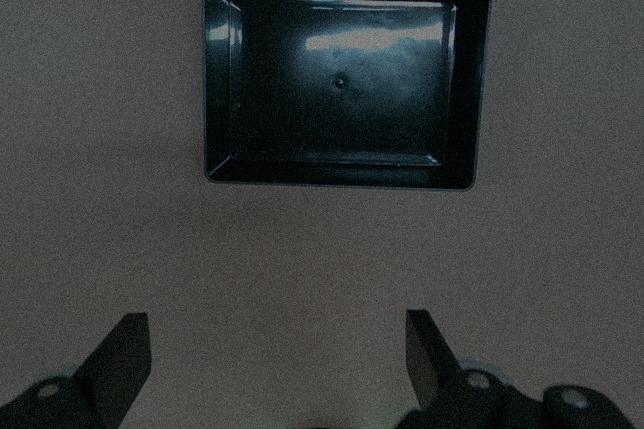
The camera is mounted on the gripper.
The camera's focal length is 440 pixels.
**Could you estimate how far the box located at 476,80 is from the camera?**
52.1 cm

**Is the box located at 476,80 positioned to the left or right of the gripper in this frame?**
Right

